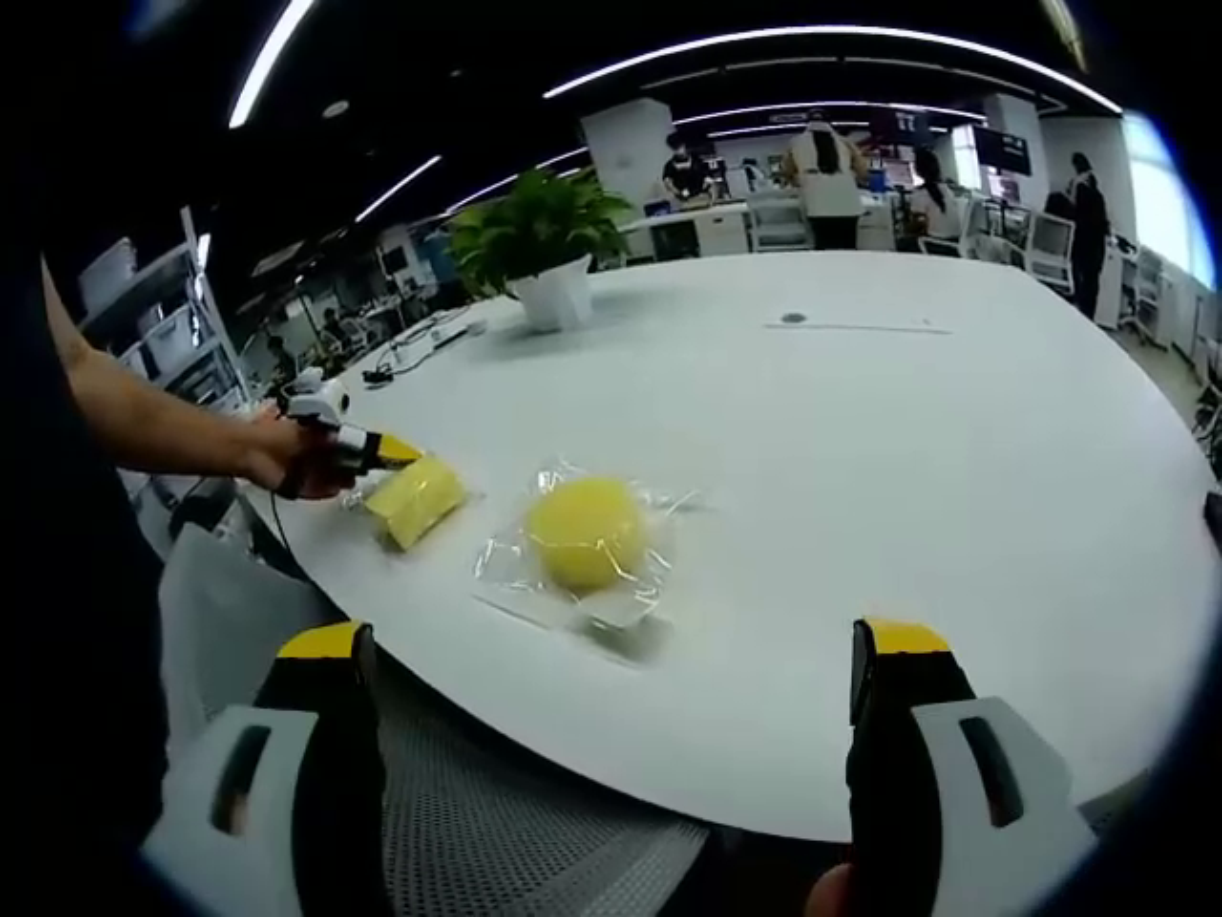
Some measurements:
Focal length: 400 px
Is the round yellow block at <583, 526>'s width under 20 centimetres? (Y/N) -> Y
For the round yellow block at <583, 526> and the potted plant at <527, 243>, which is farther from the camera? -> the potted plant
